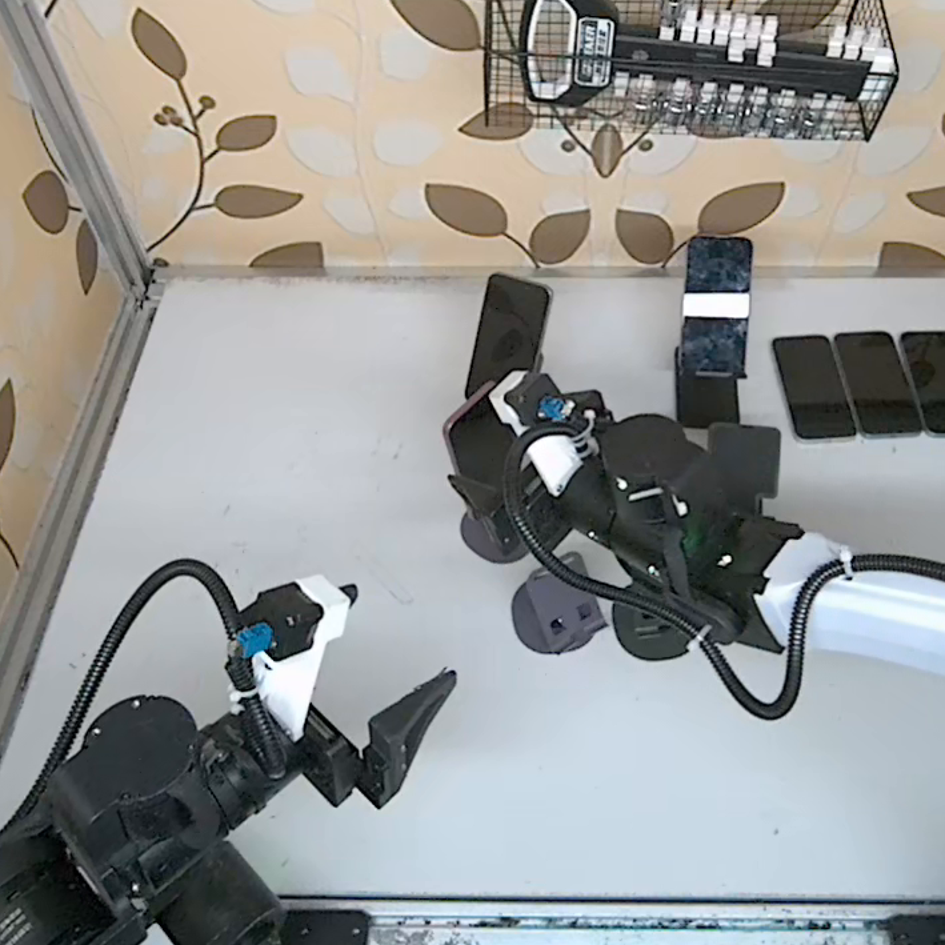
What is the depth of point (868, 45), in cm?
83.5
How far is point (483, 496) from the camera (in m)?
0.74
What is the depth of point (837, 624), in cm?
58.7
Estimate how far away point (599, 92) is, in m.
0.90
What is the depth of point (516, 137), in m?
1.12
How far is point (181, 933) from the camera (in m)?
0.65
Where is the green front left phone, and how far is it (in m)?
(880, 396), 1.105 m
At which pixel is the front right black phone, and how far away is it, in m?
(813, 376), 1.129 m
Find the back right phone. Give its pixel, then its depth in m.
(720, 269), 1.030 m
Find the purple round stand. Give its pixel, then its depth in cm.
(480, 535), 99.5 cm
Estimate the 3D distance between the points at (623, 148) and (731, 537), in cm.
58.4
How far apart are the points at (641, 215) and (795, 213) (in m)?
0.18
